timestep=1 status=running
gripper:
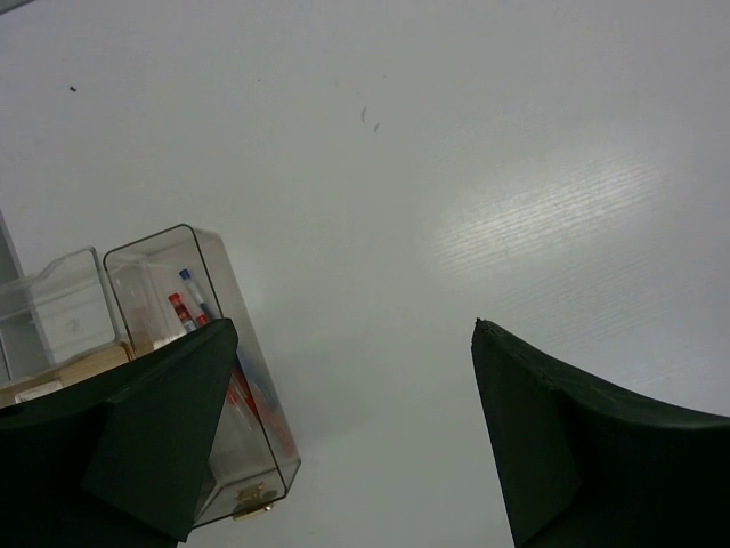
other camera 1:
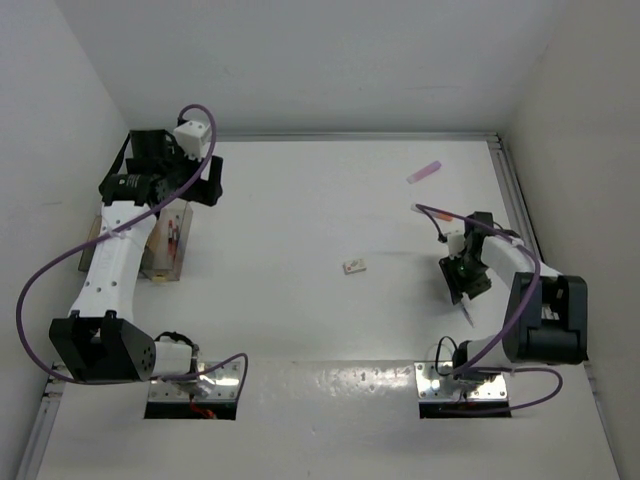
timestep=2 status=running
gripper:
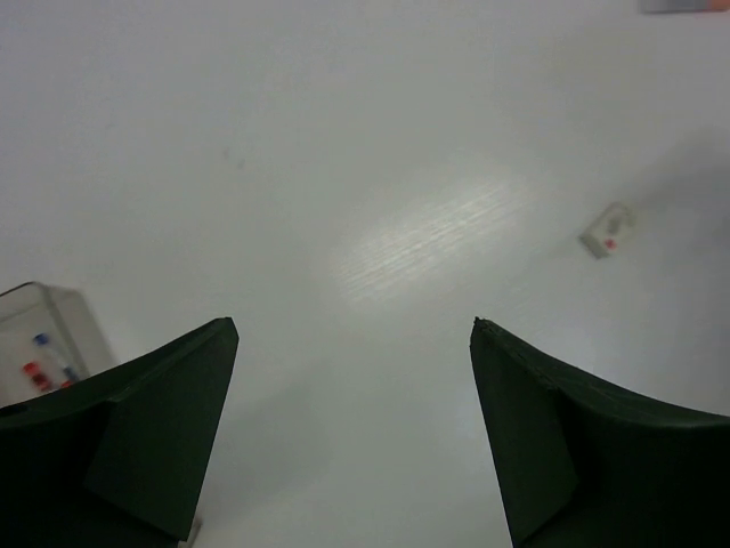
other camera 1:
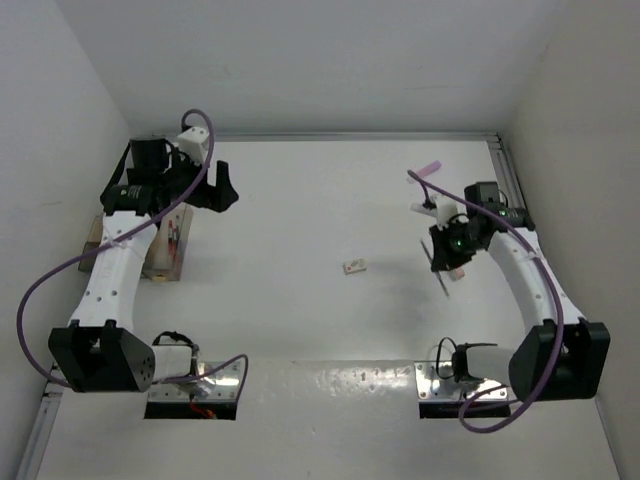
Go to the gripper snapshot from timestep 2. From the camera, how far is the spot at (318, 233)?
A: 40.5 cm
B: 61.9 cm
A
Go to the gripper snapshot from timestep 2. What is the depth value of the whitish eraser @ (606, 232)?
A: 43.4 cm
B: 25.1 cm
A
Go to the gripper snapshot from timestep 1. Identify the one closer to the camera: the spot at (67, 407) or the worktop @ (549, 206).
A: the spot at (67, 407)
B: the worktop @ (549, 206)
A
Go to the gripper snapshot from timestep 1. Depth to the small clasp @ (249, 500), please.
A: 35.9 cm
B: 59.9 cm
A
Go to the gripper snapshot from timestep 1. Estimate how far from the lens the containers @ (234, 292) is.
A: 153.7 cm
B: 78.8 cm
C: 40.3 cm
C
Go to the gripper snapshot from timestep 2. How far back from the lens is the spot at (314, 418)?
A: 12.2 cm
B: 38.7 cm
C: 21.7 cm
B
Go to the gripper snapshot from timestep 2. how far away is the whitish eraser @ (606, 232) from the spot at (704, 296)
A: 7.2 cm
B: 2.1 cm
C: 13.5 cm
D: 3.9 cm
C
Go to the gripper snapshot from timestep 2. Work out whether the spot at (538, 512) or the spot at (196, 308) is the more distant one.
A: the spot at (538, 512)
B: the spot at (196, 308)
B
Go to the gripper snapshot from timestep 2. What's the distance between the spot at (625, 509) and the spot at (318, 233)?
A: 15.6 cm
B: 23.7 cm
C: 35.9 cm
C
